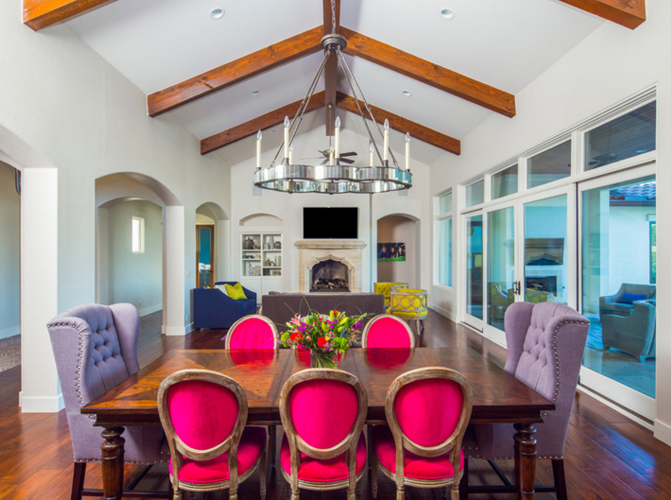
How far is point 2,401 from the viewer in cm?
363

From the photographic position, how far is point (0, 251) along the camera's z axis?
601cm

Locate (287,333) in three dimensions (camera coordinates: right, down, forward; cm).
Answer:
(-26, 46, 220)

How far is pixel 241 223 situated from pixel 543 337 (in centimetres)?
841

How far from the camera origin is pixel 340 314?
89.5 inches

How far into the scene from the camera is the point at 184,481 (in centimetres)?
173

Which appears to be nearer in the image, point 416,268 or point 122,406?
point 122,406

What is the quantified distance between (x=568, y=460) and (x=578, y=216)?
240 centimetres

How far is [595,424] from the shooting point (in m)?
3.11

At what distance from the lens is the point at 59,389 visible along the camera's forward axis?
352cm

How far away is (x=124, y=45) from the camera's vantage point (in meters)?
4.16

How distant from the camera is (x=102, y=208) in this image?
7.14 m

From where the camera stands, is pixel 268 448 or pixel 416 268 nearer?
pixel 268 448

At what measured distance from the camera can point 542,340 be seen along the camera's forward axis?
2158mm

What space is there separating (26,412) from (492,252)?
6.00m

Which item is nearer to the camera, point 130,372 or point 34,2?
point 130,372

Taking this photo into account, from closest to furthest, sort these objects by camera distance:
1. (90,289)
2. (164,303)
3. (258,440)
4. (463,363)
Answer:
(258,440), (463,363), (90,289), (164,303)

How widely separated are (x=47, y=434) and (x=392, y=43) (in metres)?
5.35

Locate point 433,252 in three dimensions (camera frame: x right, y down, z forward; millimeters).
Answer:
(2263, 68, 9273)

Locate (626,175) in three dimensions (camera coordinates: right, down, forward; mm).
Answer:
(2428, -618, 3336)

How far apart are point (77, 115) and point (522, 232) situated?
5.18 meters

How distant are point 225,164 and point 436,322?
5.68m

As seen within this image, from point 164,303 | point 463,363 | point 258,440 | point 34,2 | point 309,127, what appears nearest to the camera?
point 258,440
